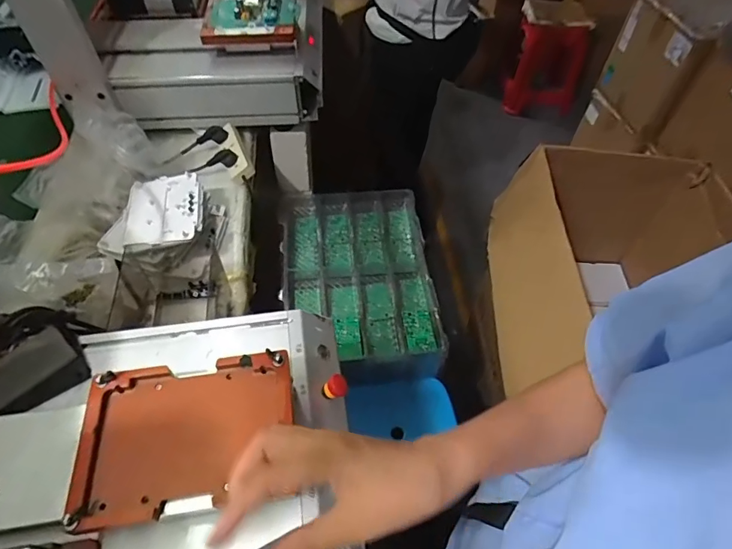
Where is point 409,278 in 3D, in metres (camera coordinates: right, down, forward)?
(0.104, 0.011, 1.089)

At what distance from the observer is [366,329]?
3.323 ft

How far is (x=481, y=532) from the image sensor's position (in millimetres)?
439

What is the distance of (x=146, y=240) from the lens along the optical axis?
774mm

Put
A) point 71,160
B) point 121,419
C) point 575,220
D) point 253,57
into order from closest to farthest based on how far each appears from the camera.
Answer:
point 121,419
point 71,160
point 253,57
point 575,220

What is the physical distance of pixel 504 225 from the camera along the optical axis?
1.015 meters

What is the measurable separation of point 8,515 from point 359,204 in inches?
36.23

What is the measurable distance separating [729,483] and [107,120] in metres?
1.100

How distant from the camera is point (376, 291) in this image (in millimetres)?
1070

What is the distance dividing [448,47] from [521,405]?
1.056 metres

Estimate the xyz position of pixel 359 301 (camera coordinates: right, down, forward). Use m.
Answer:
(-0.015, 0.063, 1.050)

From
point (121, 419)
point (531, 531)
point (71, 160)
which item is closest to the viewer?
point (531, 531)

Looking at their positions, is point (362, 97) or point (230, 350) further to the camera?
point (362, 97)

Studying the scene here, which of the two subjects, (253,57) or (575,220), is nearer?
(253,57)

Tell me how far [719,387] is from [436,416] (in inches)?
32.77

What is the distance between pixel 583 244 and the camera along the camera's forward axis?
1220 millimetres

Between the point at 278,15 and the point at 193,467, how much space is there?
87.5 centimetres

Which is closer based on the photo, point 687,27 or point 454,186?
point 687,27

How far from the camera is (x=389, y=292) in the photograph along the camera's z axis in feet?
3.515

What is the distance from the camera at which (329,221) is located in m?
1.187

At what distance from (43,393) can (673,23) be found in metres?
1.892

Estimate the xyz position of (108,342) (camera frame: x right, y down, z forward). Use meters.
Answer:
(-0.344, 0.091, 0.604)

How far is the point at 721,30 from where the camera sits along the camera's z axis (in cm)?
126.4
